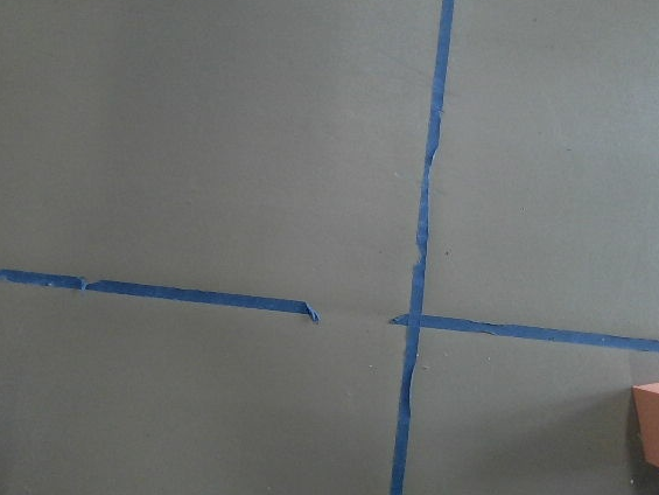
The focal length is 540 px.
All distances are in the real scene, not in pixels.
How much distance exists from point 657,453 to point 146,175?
464 millimetres

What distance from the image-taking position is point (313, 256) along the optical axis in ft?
1.440

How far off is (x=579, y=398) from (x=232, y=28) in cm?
41.8

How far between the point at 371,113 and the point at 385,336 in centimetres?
18.5

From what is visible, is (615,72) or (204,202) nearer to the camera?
(204,202)

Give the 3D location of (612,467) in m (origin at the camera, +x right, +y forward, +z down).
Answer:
(0.228, 0.437, 0.177)

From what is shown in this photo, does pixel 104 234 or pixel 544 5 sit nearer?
pixel 104 234

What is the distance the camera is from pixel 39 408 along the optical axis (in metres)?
0.418

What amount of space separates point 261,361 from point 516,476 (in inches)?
8.77

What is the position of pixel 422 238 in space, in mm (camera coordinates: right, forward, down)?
(77, 445, -7)

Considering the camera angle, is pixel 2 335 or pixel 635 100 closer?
pixel 2 335

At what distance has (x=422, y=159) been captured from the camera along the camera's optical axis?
45.1 cm

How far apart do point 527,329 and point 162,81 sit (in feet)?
1.197

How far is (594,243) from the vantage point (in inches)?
17.91

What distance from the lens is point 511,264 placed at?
0.449 m

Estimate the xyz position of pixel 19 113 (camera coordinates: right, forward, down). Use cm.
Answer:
(-25.7, 43.8, -11.1)

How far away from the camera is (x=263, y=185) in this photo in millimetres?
442

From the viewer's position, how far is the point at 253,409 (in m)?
0.425

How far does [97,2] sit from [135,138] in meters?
0.122

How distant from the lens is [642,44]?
47.1 centimetres

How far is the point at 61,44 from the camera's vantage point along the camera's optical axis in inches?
17.51
